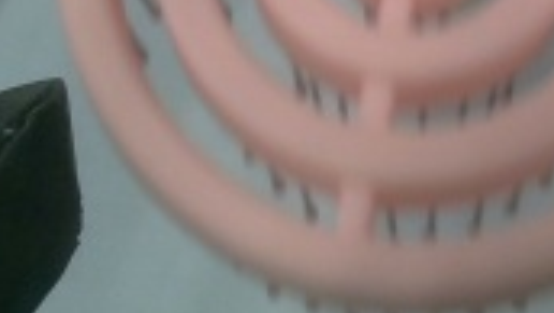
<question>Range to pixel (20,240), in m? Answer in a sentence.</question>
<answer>In this image, the depth of pixel (20,240) is roughly 0.082 metres.</answer>
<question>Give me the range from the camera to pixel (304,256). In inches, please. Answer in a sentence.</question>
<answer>From where the picture was taken, pixel (304,256) is about 2.5 inches away.</answer>
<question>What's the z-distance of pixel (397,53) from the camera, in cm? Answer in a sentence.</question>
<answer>The depth of pixel (397,53) is 7.3 centimetres.</answer>
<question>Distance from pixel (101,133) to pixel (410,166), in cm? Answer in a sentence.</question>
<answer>As the crow flies, pixel (410,166) to pixel (101,133) is 16.4 centimetres.</answer>
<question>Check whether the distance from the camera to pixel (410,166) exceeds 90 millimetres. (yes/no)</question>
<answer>No.</answer>
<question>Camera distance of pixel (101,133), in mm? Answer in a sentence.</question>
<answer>The camera is separated from pixel (101,133) by 217 millimetres.</answer>
